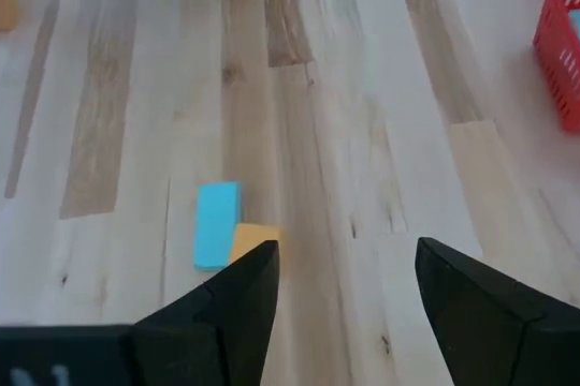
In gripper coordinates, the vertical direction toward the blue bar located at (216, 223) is down.
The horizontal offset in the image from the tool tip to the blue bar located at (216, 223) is 7.9 centimeters to the left.
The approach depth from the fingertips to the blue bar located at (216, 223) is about 12.0 centimeters.
